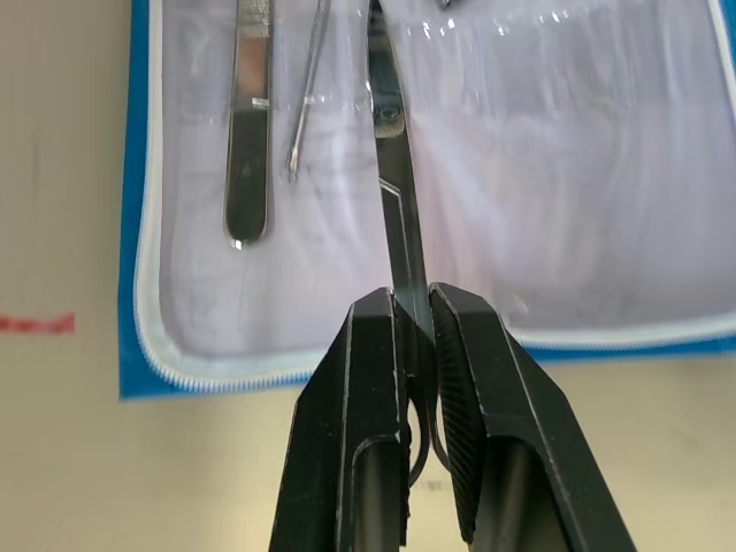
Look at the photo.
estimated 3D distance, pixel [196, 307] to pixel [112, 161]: 5 centimeters
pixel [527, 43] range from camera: 14 centimeters
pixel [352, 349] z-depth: 7 centimeters
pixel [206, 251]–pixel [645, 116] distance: 14 centimeters
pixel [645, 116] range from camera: 14 centimeters
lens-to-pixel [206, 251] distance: 13 centimeters
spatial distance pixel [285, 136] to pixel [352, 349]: 8 centimeters
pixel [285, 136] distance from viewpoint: 13 centimeters
